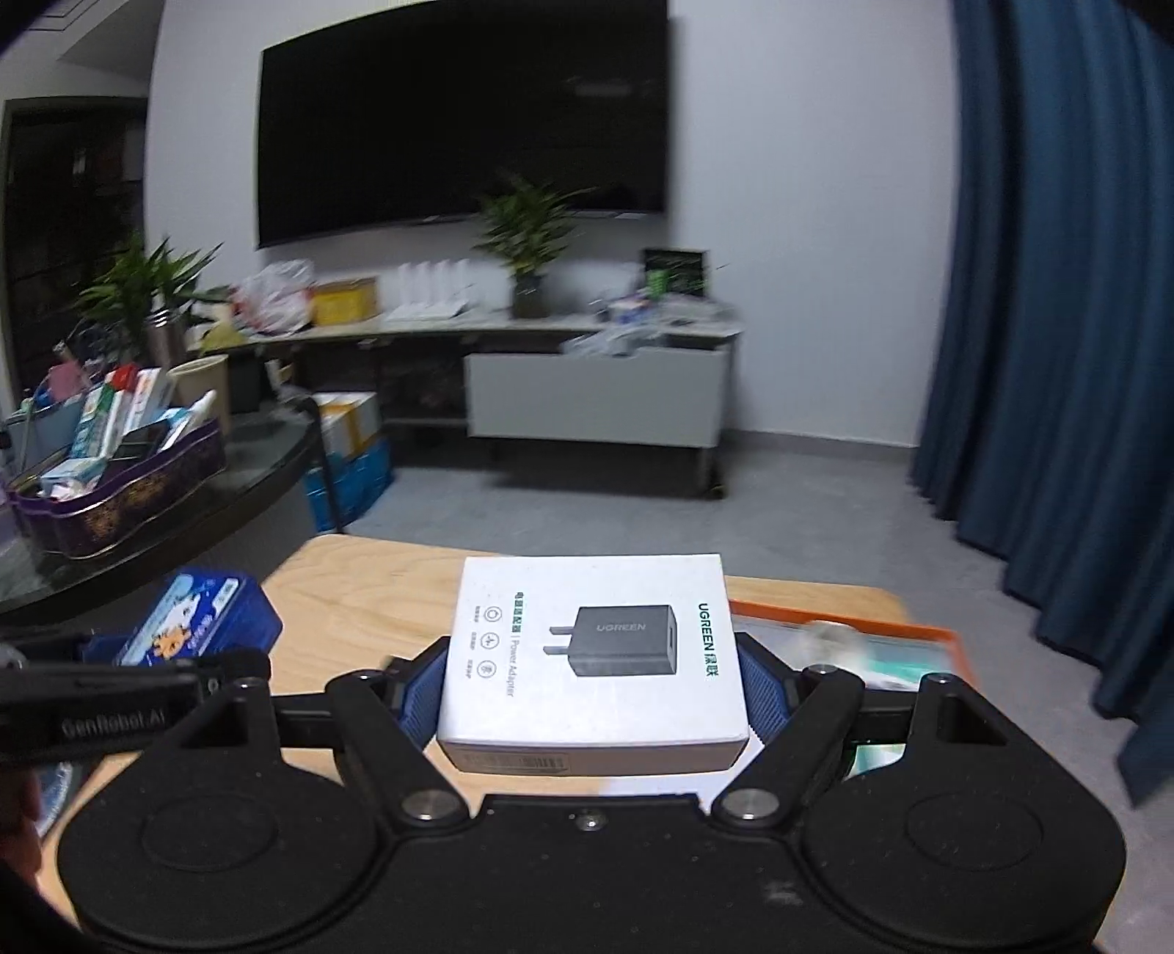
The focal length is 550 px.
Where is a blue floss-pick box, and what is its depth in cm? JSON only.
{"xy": [191, 624], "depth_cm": 16.5}
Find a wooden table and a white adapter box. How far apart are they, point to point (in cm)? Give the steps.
Wooden table: pixel (353, 588), depth ≈ 46.0 cm
White adapter box: pixel (595, 654), depth ≈ 12.4 cm
Difference across the image ≈ 21.9 cm
Depth difference = 46.0 - 12.4 = 33.6 cm
Total distance = √(difference across the image² + depth difference²) = √(21.9² + 33.6²) = 40.1 cm
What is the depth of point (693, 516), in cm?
138.9
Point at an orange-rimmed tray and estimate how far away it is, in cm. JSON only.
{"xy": [918, 632], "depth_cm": 34.0}
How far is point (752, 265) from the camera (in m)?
1.497
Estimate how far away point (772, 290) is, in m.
1.526
